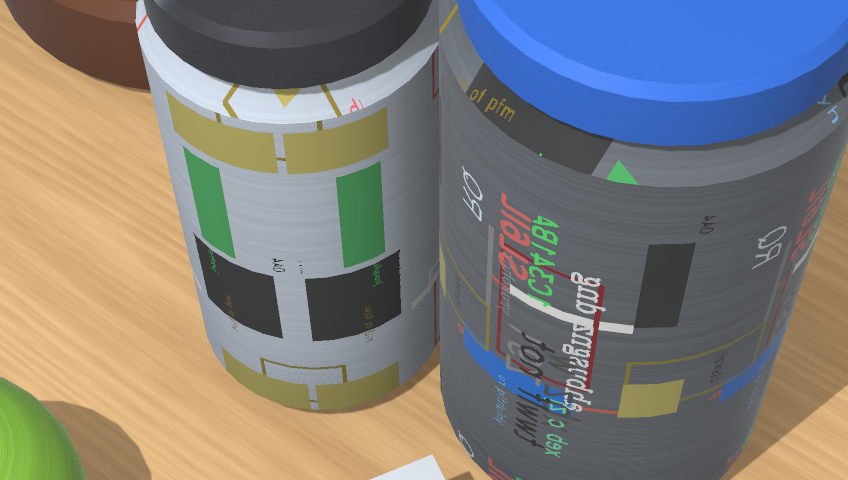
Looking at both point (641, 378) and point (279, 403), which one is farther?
point (279, 403)

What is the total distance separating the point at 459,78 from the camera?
10.88 inches

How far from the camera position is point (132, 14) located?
422 millimetres

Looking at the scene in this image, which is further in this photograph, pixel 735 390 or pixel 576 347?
pixel 735 390

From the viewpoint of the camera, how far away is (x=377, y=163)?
1.027ft

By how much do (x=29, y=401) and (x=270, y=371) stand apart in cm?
5.7

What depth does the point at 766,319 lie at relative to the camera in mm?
314

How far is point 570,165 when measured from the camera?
10.44 inches

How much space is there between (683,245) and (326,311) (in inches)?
3.88

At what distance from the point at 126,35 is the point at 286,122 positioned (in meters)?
0.146

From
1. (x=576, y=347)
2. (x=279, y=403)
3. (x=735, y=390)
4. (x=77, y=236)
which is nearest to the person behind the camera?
(x=576, y=347)

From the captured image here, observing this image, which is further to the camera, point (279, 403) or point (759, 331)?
point (279, 403)

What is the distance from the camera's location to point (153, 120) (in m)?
0.444

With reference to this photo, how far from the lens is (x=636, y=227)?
0.895 feet

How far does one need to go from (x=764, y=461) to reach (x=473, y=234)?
0.118 meters

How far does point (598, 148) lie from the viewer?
263mm

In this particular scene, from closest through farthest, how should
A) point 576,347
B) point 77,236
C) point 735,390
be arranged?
1. point 576,347
2. point 735,390
3. point 77,236

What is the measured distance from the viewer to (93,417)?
1.279ft

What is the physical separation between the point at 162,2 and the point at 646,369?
0.115 meters

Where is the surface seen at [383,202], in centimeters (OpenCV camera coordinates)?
(-0.8, -0.8, 32.4)

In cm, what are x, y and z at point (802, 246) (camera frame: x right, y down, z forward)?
(7.1, 0.1, 30.1)

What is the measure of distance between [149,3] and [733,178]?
0.111 meters

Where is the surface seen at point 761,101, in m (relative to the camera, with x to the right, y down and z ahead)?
(0.053, -0.022, 0.253)
